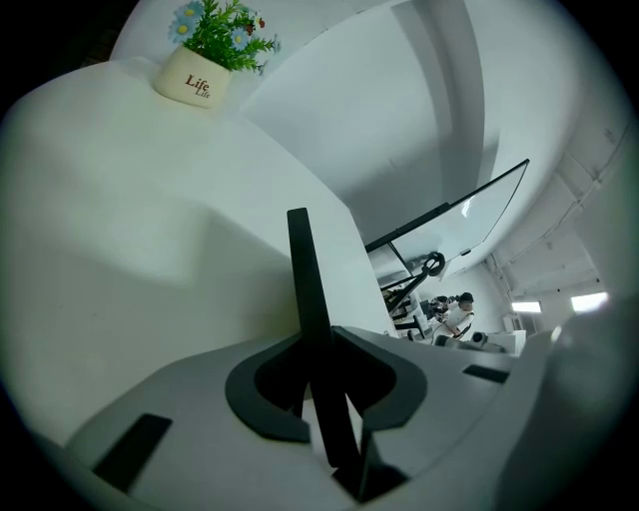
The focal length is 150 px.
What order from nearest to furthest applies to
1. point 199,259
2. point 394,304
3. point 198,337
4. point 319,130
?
point 198,337, point 199,259, point 319,130, point 394,304

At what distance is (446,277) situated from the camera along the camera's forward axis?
3661mm

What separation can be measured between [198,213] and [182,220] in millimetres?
18

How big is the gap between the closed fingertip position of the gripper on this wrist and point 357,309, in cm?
18.6

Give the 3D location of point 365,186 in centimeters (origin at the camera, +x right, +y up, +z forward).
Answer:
(23.5, 36.3, 73.5)

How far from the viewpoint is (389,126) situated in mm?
473

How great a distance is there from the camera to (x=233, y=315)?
0.335 feet

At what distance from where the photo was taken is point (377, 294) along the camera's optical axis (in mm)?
423

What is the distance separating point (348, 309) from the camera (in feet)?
0.819

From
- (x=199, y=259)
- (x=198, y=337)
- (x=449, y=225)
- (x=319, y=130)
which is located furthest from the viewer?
(x=449, y=225)

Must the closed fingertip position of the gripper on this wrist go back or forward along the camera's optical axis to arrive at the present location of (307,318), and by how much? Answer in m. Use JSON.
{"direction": "back", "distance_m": 0.029}

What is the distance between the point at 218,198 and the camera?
13.5 cm

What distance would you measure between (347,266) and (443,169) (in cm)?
92.1

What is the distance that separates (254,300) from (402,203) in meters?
1.042

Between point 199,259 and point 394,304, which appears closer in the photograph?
point 199,259

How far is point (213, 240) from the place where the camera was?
0.377 feet

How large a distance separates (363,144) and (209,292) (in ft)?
2.340

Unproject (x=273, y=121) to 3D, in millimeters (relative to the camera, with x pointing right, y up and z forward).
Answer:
(-165, 459, 403)

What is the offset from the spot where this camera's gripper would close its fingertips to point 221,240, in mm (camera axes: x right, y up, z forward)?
(-99, 67, 12)

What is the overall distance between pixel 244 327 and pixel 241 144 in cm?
27.9

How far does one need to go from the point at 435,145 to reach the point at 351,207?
567mm

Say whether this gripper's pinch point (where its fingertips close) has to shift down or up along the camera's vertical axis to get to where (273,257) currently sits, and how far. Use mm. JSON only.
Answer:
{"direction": "up", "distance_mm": 50}

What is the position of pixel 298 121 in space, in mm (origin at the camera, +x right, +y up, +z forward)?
(-81, 469, 423)

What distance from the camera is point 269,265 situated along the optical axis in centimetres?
15.6

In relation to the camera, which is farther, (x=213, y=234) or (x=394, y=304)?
(x=394, y=304)

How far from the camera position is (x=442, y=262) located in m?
0.950

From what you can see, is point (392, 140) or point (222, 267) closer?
point (222, 267)
